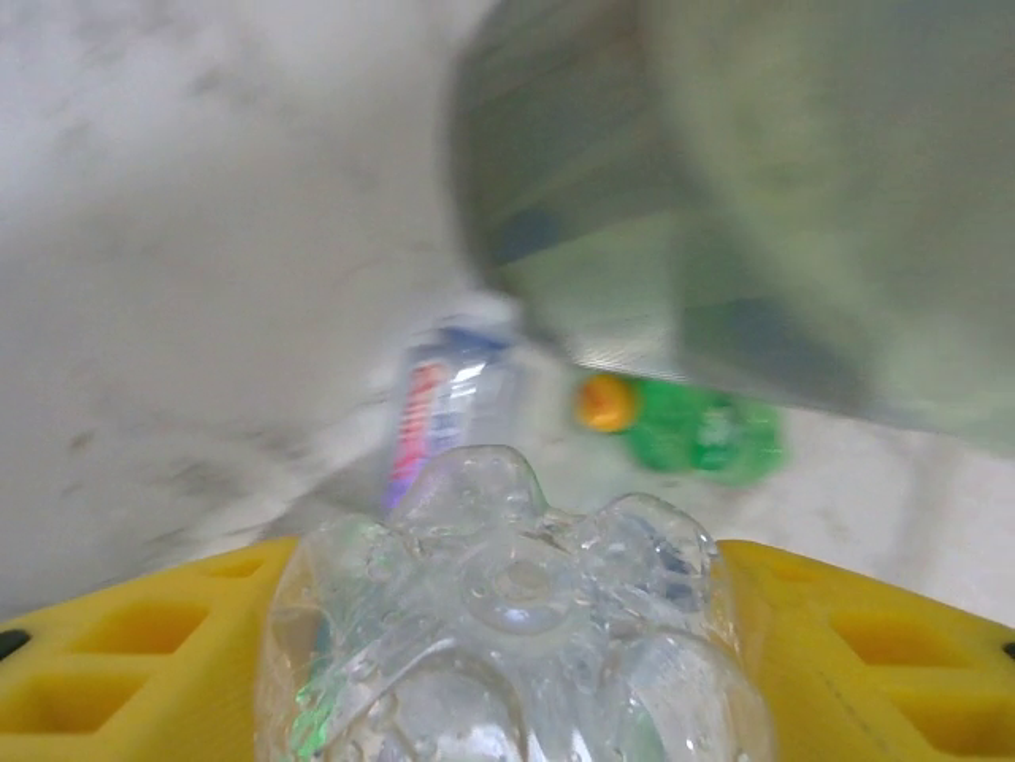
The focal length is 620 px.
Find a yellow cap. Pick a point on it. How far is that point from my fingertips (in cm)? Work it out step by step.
Where the fingertips would meet: pixel (511, 572), depth ≈ 9.5 cm
Yellow cap: pixel (608, 400), depth ≈ 31.7 cm
Forward = object depth - fingertip depth = 31.7 - 9.5 = 22.2 cm
Right of the fingertips ≈ 5.1 cm
Down from the fingertips ≈ -1.8 cm
Distance = sqrt(forward^2 + right^2 + down^2) = sqrt(22.2^2 + 5.1^2 + (-1.8)^2) = 22.8 cm
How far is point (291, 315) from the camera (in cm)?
25.5
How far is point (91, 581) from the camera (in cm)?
21.9
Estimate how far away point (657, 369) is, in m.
0.275
